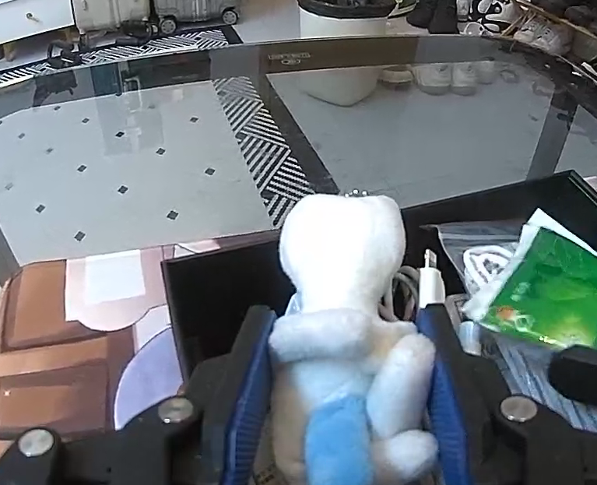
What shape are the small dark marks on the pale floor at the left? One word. Diamond
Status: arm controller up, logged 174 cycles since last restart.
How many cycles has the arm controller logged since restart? It has logged 174 cycles since the last restart.
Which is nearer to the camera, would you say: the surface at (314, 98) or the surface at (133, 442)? The surface at (133, 442).
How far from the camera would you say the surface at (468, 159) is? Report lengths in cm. Approximately 34.5 cm.
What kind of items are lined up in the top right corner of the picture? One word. Shoes
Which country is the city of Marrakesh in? Marrakesh is in Morocco.
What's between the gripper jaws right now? The gripper has a white and light blue plush toy between its jaws.
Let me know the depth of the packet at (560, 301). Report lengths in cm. Approximately 13.1 cm.
